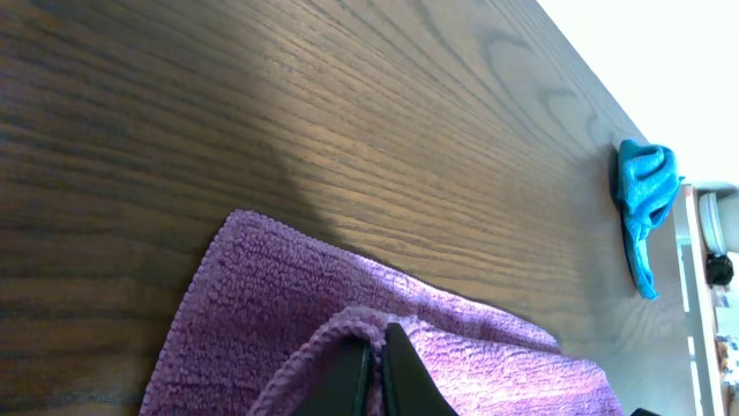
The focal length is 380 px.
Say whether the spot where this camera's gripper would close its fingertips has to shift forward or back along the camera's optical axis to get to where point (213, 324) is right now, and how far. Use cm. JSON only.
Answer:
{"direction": "forward", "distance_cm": 2.4}

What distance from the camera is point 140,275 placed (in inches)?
4.33

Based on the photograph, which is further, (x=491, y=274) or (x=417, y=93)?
(x=491, y=274)

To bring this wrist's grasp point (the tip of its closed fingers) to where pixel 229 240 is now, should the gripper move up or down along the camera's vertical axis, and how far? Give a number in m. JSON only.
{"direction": "up", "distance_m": 0.023}

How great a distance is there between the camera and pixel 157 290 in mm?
113

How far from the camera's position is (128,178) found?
0.363ft

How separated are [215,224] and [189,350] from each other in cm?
4.0

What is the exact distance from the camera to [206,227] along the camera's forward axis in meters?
0.125

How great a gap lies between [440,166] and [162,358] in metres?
0.167

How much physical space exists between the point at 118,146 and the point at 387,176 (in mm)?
114

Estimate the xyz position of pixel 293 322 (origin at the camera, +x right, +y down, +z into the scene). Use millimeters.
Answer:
(-29, 42, 137)

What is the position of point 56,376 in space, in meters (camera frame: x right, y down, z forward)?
(-0.081, 0.043, 0.095)

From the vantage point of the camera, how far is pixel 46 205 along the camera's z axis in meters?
0.097

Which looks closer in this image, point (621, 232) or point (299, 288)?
point (299, 288)

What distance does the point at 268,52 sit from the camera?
149mm

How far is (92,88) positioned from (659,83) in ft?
2.241

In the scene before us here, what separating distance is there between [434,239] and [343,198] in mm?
68

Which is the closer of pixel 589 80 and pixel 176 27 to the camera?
pixel 176 27

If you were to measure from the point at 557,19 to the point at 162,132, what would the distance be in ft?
1.423

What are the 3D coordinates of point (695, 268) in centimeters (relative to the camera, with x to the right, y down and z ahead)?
(87.4, 16.2, 100.4)

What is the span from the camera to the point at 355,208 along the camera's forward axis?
172 mm

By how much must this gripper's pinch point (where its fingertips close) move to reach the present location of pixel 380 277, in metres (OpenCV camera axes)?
(0.004, -0.002, 0.076)

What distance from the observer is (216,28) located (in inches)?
5.30

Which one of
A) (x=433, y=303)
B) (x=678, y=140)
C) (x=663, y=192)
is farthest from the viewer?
(x=678, y=140)

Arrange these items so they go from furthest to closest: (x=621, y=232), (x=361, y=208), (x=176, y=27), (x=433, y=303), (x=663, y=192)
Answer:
(x=621, y=232) > (x=663, y=192) > (x=433, y=303) > (x=361, y=208) > (x=176, y=27)

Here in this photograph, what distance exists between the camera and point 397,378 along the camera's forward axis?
0.213 feet

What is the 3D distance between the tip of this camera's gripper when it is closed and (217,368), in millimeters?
56
